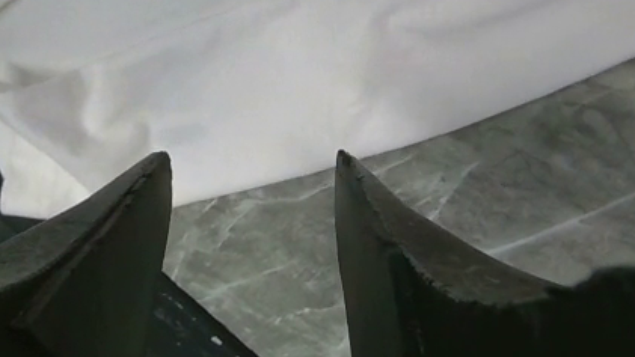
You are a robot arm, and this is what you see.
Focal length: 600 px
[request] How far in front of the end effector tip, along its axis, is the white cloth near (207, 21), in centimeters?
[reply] 11
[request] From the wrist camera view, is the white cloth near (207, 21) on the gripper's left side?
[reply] Yes
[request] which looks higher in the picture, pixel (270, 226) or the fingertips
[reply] The fingertips
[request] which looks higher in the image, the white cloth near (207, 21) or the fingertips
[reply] The white cloth near (207, 21)
